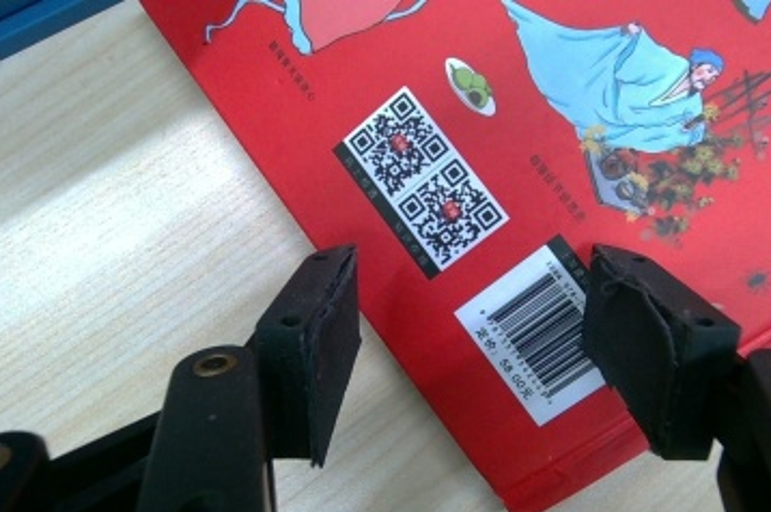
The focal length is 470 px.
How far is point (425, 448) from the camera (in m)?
0.12
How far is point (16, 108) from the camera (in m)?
0.13
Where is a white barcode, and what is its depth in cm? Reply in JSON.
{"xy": [539, 323], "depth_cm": 9.9}
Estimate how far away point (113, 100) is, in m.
0.13
